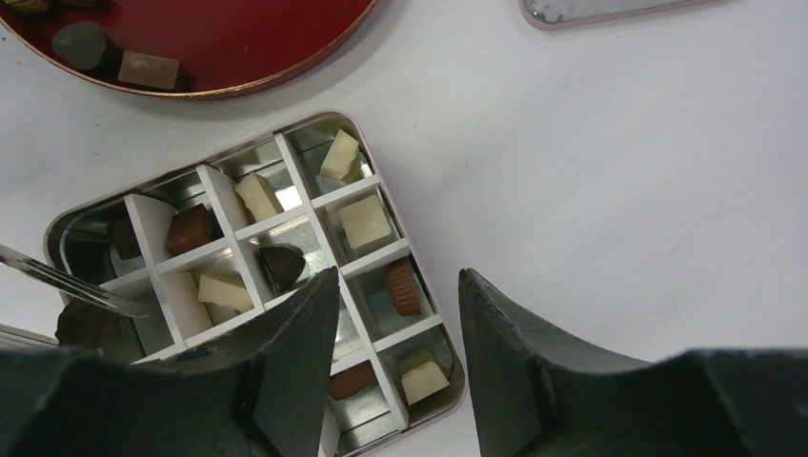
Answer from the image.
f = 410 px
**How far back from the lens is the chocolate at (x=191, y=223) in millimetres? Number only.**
244

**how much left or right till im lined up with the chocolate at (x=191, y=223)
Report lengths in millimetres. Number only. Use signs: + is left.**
+123

